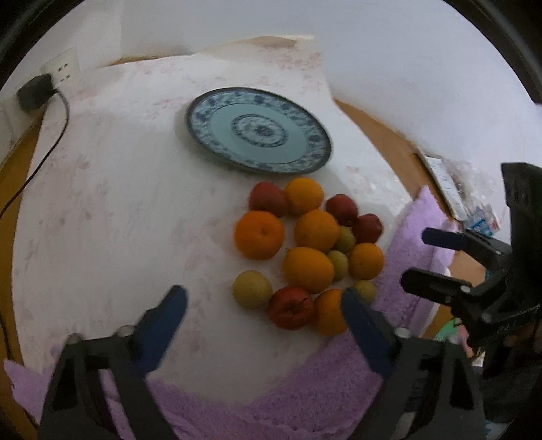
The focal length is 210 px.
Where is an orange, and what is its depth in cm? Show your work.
Position in the image: (258, 236)
Endpoints: (234, 232), (283, 237)
Size in pixels = √((283 − 234)² + (237 − 232)²) = 49 px
Actual size ≈ 3.4 cm
Depth = focal length × actual size / size in pixels = 210 × 3.4 / 49 = 14.6 cm
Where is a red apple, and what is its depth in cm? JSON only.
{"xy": [290, 309], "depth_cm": 12.4}
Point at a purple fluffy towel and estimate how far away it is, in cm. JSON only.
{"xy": [322, 400], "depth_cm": 10.4}
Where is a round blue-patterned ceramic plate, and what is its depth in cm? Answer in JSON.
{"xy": [254, 129], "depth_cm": 23.1}
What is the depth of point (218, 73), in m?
0.300
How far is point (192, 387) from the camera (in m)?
0.104
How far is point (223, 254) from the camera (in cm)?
15.5
